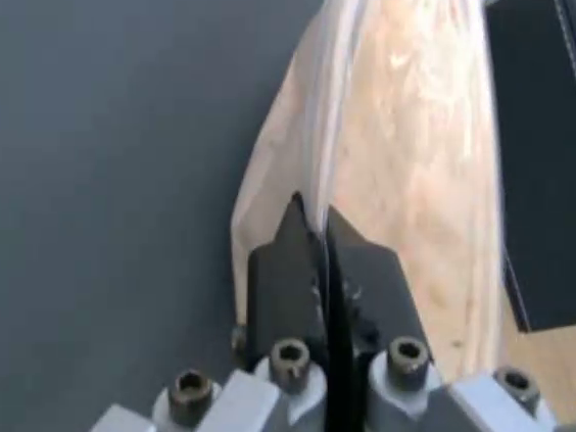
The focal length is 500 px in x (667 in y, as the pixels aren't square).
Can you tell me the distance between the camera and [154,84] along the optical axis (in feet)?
0.64

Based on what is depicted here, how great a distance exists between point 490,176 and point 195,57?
13.2 centimetres

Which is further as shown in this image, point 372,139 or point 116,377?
point 372,139

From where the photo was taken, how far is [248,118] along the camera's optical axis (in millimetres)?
228

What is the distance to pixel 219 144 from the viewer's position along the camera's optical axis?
212 millimetres

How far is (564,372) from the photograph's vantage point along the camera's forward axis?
483mm

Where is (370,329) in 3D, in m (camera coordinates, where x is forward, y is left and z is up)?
(0.107, -0.018, -0.018)

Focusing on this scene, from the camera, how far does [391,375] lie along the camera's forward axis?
0.321ft

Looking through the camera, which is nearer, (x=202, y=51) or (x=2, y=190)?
(x=2, y=190)

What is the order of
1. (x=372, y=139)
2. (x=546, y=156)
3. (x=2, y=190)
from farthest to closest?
(x=546, y=156)
(x=372, y=139)
(x=2, y=190)

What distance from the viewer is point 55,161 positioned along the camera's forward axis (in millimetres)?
159

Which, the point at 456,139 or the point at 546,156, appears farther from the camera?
the point at 546,156

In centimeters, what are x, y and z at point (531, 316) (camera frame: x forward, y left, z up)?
(40.7, -19.7, -6.1)

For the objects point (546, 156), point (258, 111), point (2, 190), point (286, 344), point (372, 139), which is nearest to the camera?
point (286, 344)

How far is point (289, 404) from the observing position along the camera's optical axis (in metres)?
0.09

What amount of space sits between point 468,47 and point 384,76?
4.2cm

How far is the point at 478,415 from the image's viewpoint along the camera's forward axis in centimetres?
8.0

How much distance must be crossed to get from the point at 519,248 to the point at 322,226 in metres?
0.31

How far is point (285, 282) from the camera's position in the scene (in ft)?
0.39

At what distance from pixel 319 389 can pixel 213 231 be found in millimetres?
112

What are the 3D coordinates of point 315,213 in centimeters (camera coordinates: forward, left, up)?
(13.9, -0.7, 0.0)
